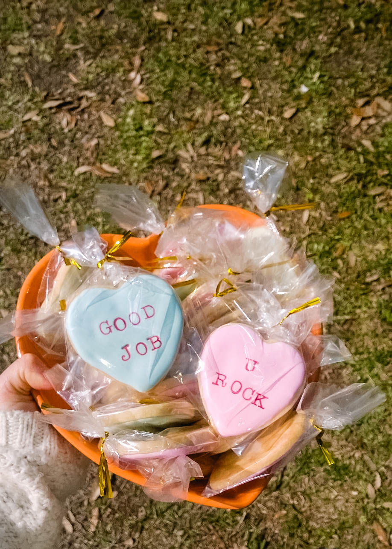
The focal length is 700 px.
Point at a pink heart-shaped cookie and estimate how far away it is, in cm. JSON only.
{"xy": [247, 379], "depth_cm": 45.8}
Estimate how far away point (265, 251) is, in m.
0.51
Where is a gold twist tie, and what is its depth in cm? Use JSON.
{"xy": [104, 472], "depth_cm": 46.1}
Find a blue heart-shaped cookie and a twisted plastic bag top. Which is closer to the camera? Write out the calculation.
Blue heart-shaped cookie: pixel (128, 329), depth ≈ 45.3 cm
Twisted plastic bag top: pixel (129, 207), depth ≈ 53.0 cm
Depths: 45.3 < 53.0
Closer: blue heart-shaped cookie
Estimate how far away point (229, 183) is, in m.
0.71
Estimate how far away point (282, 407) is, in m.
0.46
